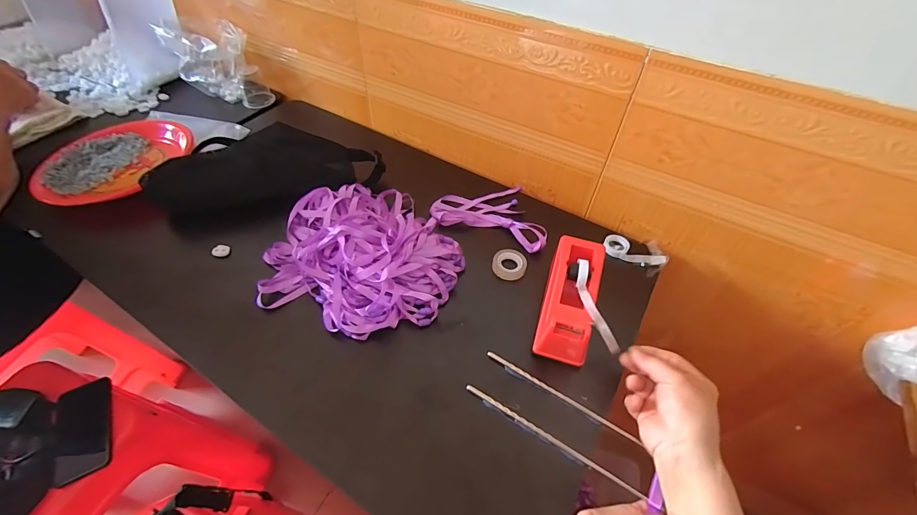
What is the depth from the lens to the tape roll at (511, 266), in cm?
55.9
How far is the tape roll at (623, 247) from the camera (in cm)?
58.2
